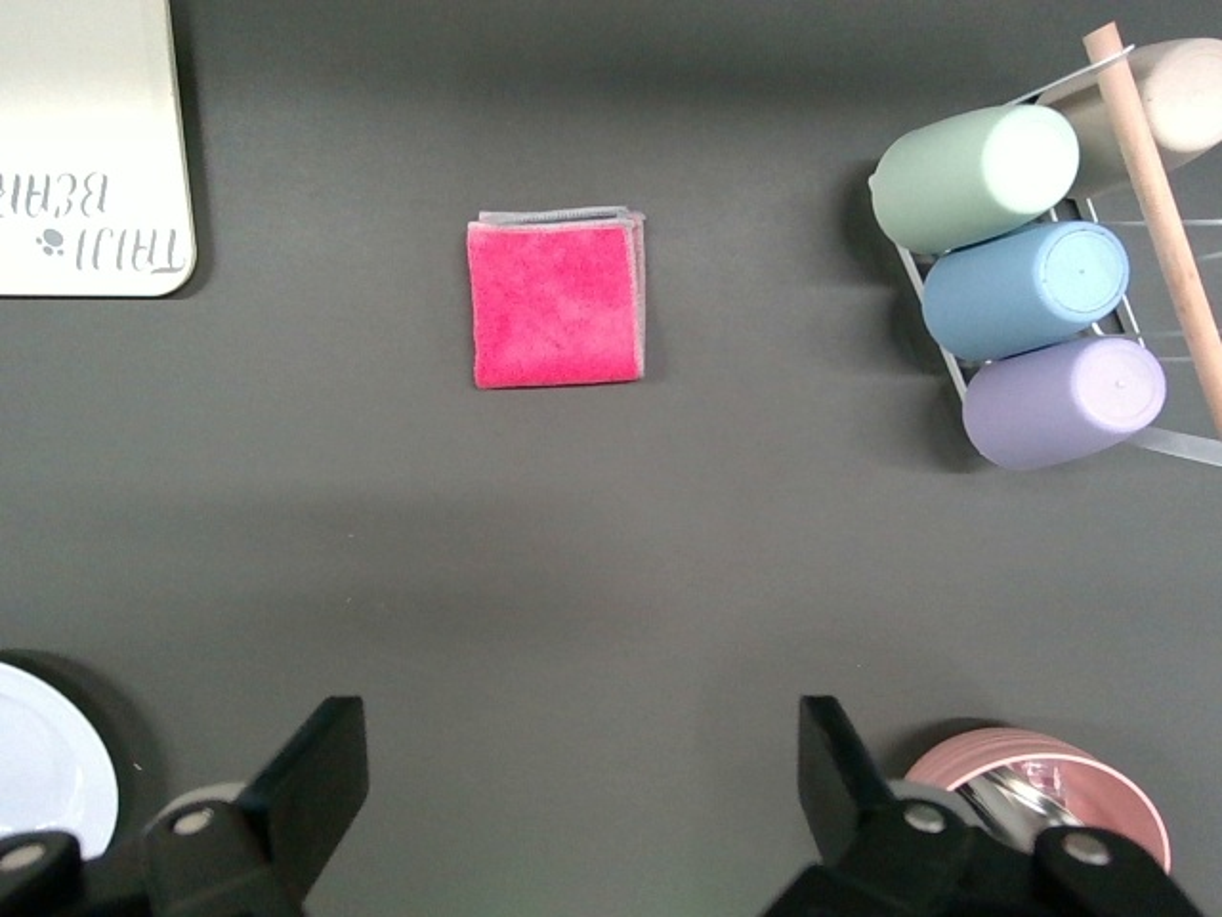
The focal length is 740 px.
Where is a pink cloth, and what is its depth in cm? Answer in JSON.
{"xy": [558, 287], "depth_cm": 51.3}
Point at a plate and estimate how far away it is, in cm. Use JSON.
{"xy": [58, 772], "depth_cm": 60.6}
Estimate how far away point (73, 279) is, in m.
0.53
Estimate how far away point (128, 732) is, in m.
0.61
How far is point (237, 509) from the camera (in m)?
0.57
